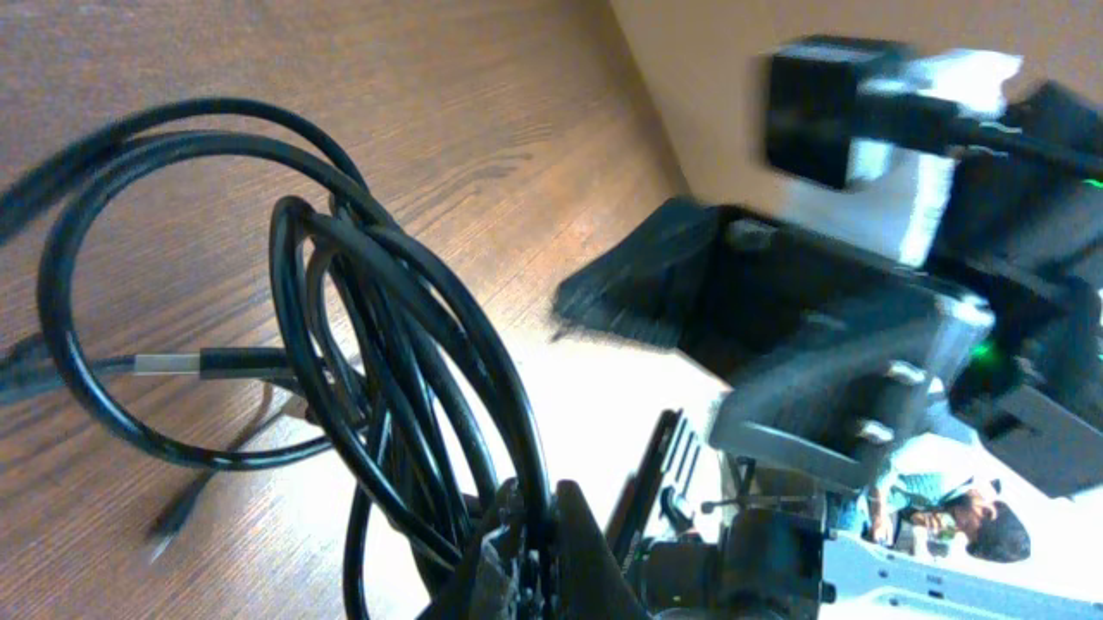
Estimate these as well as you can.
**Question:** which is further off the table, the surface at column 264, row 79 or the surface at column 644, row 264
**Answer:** The surface at column 644, row 264 is higher.

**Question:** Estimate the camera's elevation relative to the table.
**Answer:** It's 28.9 cm up.

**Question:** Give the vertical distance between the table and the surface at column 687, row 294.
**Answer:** Its height is 20.3 cm.

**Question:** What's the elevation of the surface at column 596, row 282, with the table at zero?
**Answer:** It's 19.2 cm up.

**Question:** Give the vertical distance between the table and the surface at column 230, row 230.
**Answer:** It's 0.0 cm up.

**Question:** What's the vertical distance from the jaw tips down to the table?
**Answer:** The drop is 22.6 cm.

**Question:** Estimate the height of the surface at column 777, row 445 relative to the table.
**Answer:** Its height is 24.1 cm.

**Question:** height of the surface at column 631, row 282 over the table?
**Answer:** It's 19.7 cm up.

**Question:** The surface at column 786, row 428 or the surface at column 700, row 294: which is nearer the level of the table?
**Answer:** The surface at column 700, row 294 is lower.

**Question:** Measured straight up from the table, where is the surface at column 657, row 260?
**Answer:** It's 20.4 cm up.

